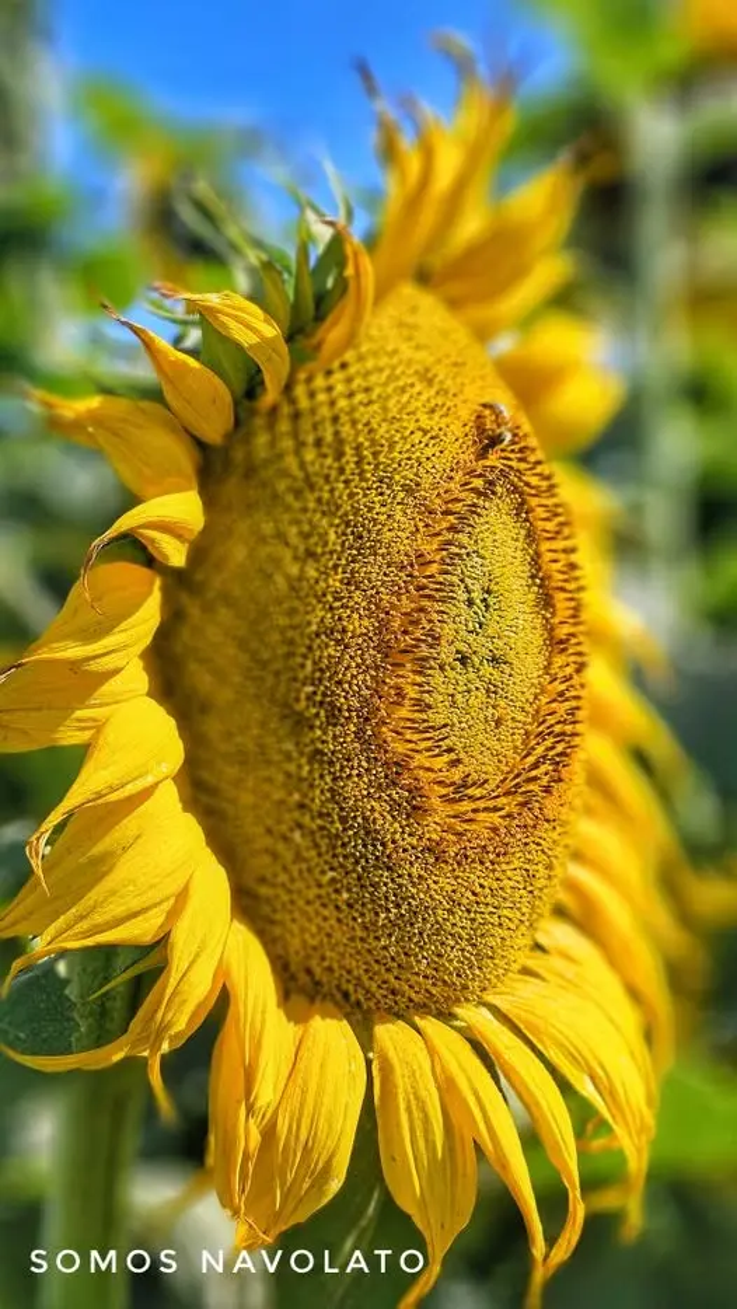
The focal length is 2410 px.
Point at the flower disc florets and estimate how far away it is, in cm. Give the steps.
Pixel: (384, 673)
Endpoints: (390, 297), (390, 1009)
Size in pixels = 1009 - 297 = 712 px
Actual size ≈ 17.0 cm
Depth = focal length * actual size / size in pixels = 2410 * 17.0 / 712 = 57.5 cm
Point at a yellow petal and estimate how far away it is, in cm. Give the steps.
Pixel: (245, 1065)
Endpoints: (234, 1214), (254, 934)
Size in pixels = sqrt((254 - 234)^2 + (1214 - 934)^2) = 281 px
Actual size ≈ 6.5 cm
Depth = focal length * actual size / size in pixels = 2410 * 6.5 / 281 = 55.7 cm
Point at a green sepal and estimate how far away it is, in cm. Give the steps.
Pixel: (301, 290)
Endpoints: (300, 331), (303, 231)
Size in pixels = sqrt((303 - 300)^2 + (331 - 231)^2) = 100 px
Actual size ≈ 2.4 cm
Depth = focal length * actual size / size in pixels = 2410 * 2.4 / 100 = 57.8 cm
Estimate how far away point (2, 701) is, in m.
0.536
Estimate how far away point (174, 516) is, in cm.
54.9
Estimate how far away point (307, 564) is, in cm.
56.6
